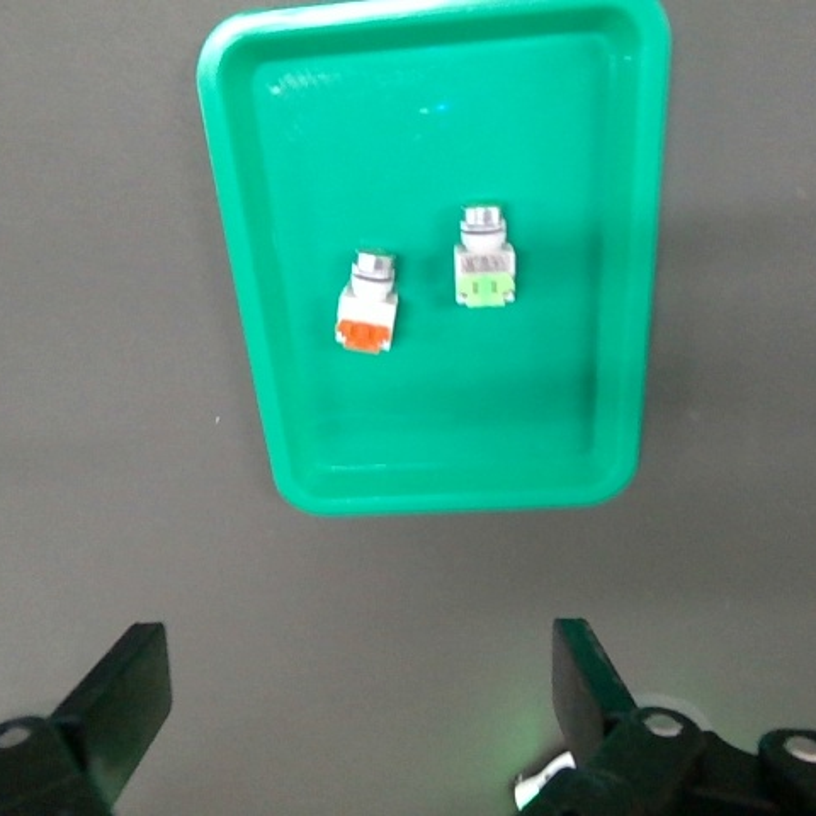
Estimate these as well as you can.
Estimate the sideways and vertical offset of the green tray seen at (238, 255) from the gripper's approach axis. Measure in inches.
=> The gripper should go 4 inches left and 6 inches up.
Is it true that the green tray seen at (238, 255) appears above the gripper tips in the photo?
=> Yes.
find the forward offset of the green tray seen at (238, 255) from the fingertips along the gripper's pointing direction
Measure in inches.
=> Around 10 inches forward.
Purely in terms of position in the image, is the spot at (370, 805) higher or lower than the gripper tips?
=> The spot at (370, 805) is lower in the image.
